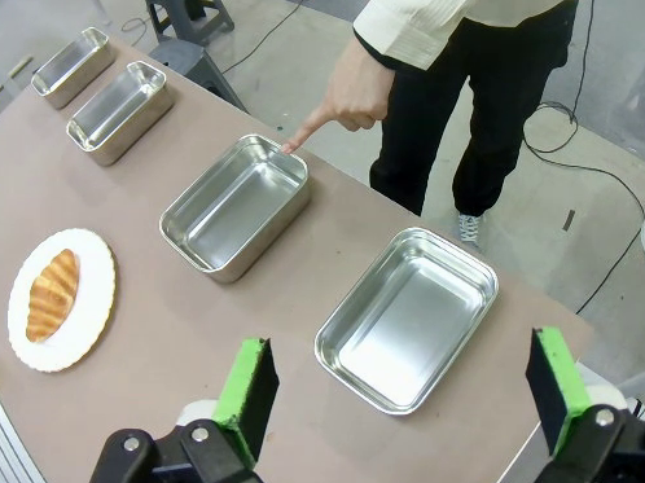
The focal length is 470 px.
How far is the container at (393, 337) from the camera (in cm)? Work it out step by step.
Real span ~ 13.4 cm
Edge pixels: (359, 282), (456, 355)
Apparent span = sqrt((456 - 359)**2 + (355 - 282)**2) = 121 px
Distance = focal length * real span / apparent span = 470 * 13.4 / 121 = 52.0 cm
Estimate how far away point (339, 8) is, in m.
2.285
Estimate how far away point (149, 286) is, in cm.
56.9
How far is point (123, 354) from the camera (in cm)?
52.3
